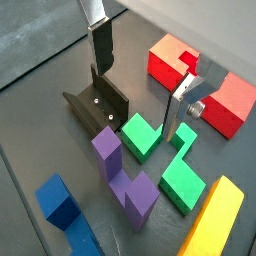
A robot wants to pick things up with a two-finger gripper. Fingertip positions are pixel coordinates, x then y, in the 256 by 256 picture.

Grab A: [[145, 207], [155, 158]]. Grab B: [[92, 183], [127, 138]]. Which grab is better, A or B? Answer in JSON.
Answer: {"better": "B", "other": "finger_hits_object"}

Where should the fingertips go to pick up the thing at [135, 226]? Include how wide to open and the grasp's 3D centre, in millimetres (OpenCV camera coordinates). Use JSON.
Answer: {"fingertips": [[98, 183], [133, 155]], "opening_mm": 60, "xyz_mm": [-13, 46, 229]}

